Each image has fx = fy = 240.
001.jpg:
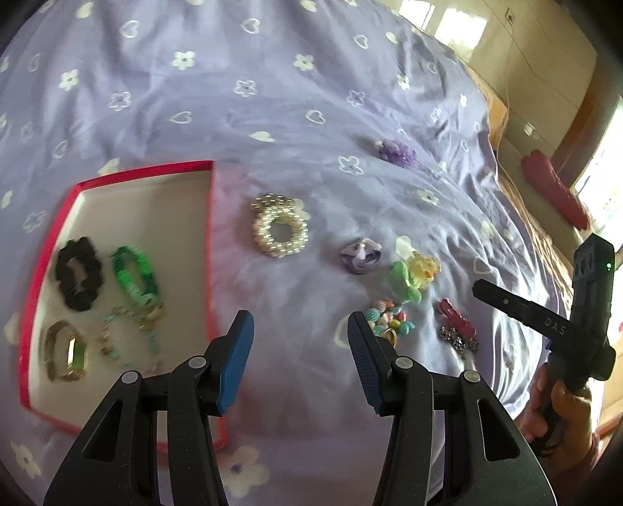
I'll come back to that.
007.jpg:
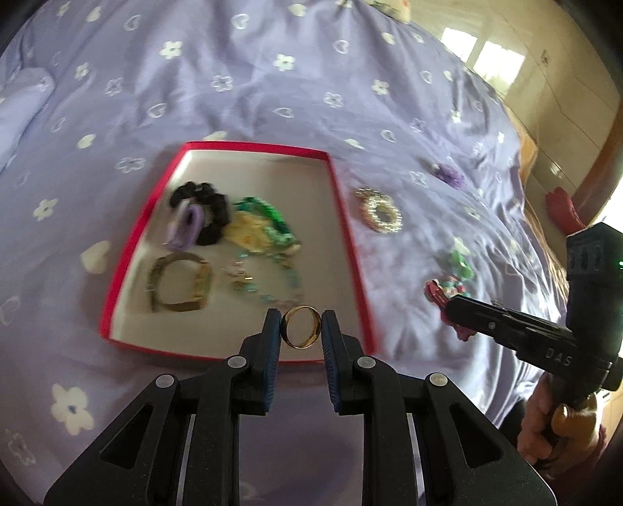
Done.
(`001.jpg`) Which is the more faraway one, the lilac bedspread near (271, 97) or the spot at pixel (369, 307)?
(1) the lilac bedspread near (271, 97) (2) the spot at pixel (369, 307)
(1) the lilac bedspread near (271, 97)
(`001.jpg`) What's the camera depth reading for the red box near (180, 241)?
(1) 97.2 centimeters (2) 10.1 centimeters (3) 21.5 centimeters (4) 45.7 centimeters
(3) 21.5 centimeters
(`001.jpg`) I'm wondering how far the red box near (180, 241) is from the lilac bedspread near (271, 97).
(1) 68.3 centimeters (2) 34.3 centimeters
(2) 34.3 centimeters
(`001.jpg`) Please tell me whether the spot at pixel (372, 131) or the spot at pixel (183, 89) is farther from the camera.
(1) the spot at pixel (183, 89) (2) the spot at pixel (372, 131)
(2) the spot at pixel (372, 131)
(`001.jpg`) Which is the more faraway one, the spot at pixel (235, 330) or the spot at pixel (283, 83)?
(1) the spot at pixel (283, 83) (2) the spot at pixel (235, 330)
(1) the spot at pixel (283, 83)
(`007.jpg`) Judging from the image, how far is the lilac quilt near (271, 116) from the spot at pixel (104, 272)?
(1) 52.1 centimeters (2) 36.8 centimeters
(2) 36.8 centimeters
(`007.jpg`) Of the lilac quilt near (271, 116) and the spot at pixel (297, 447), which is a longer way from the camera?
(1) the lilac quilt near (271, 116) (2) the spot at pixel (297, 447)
(1) the lilac quilt near (271, 116)
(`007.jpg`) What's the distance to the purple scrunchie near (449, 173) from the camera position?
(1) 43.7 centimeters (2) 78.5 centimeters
(1) 43.7 centimeters
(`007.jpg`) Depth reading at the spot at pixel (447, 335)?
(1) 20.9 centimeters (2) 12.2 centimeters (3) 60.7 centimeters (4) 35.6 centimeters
(1) 20.9 centimeters
